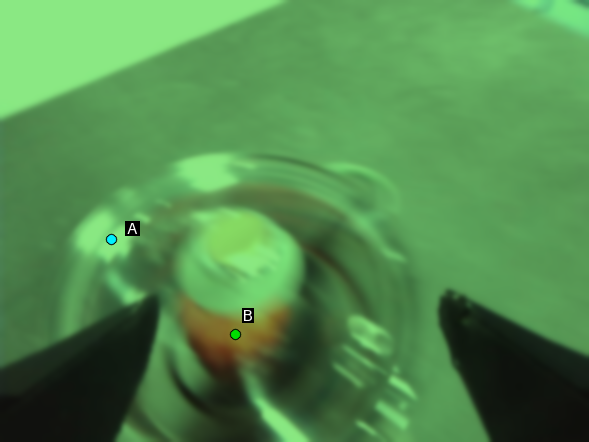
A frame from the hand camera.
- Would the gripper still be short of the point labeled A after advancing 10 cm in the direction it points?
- Yes.
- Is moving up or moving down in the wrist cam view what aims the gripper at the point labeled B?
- Down.
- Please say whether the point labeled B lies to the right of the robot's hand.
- No.
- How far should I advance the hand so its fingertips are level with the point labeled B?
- ~13.1 cm.
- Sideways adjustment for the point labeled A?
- 13.6 cm to the left.
